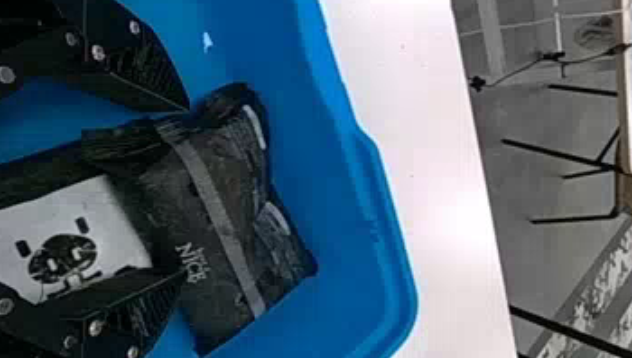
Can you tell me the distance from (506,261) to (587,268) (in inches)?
42.52

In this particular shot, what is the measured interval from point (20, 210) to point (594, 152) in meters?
2.897

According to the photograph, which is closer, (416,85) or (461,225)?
(416,85)

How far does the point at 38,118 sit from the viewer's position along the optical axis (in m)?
0.173

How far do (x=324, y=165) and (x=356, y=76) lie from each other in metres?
0.102

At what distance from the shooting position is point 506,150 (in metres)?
1.803

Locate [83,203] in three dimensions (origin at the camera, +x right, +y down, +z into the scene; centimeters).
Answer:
(-10.1, 1.1, 17.1)

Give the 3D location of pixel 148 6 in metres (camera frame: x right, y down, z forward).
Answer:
(-0.083, -0.086, 0.196)

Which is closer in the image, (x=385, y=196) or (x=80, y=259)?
(x=80, y=259)

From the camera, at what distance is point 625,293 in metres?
3.077

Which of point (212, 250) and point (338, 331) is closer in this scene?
point (212, 250)

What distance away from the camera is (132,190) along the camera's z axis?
178 millimetres

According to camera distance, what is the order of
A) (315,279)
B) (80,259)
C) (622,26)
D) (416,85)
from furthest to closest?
(622,26) → (416,85) → (315,279) → (80,259)

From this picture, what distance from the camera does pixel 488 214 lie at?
40.1cm

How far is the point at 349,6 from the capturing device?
27.1 cm

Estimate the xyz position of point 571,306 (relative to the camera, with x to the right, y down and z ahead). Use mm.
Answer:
(1659, 828, 2475)

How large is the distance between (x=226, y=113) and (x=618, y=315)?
389.9 centimetres

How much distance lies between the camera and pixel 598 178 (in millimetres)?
2470

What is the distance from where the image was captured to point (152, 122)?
0.191 m

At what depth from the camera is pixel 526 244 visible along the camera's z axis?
202.8 centimetres

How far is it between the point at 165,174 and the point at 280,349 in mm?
121

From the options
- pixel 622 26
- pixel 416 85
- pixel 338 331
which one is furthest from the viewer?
pixel 622 26

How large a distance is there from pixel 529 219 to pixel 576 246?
68.7 centimetres
